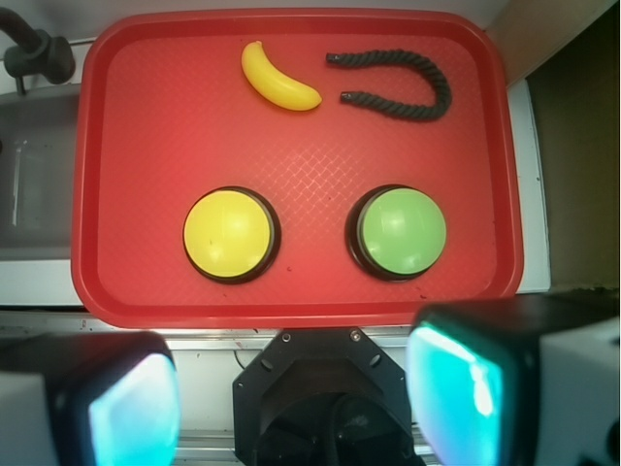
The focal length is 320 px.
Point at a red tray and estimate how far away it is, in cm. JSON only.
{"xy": [291, 300], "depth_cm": 30.0}
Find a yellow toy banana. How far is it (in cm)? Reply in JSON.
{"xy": [280, 85], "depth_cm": 29.5}
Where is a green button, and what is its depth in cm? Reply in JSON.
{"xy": [398, 233], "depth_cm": 26.8}
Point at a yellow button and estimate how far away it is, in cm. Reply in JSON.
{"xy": [232, 235], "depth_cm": 26.9}
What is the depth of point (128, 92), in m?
0.319
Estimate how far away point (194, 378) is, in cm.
30.9
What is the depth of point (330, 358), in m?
0.277
